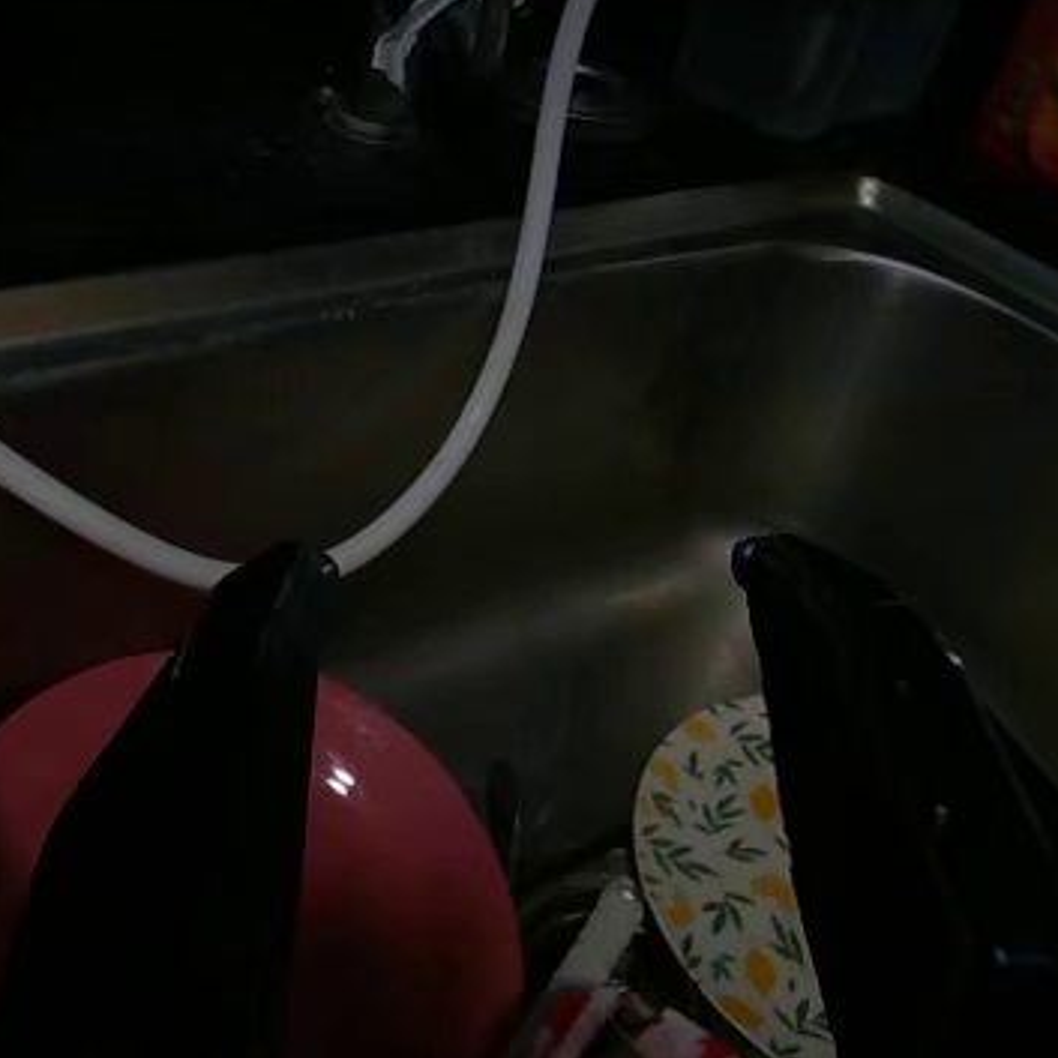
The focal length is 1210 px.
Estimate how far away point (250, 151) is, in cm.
44.8
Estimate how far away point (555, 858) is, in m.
0.489
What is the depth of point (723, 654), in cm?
58.0
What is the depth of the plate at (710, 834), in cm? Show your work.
True span ≈ 14.1 cm
Opposite edges: (687, 719), (754, 1045)
Span in the image = √((754 − 687)² + (1045 − 719)²) = 333 px
Depth = focal length × true span ÷ span in the image = 1210 × 14.1 ÷ 333 = 51.2 cm
